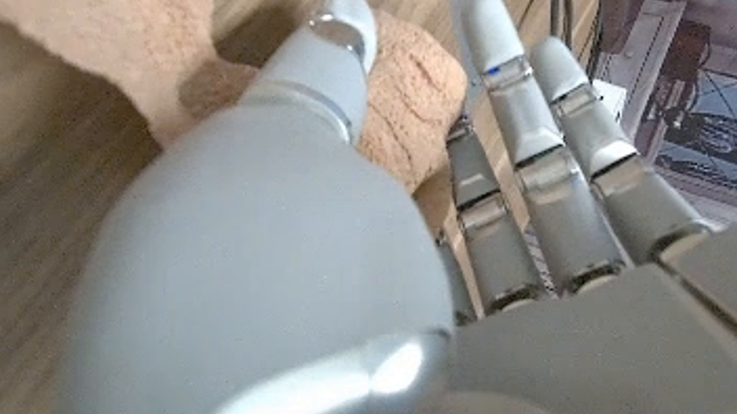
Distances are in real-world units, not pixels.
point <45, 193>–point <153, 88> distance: 3.5 cm
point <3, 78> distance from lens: 10.6 cm
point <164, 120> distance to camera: 11.2 cm
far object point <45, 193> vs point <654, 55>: point <654, 55>
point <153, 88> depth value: 10.9 cm
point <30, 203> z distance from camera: 11.9 cm
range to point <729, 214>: 43.5 cm
